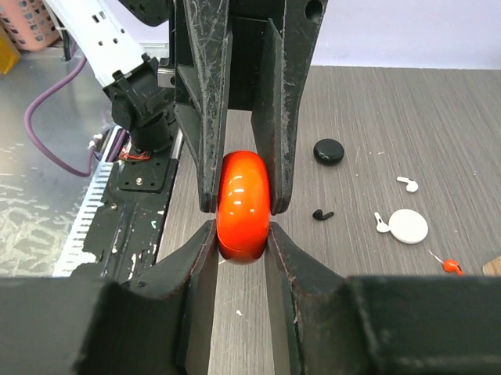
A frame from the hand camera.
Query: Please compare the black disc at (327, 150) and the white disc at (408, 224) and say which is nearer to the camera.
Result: The white disc
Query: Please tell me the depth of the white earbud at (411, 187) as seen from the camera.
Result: Around 46.1 cm
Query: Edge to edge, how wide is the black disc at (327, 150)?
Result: Around 4.8 cm
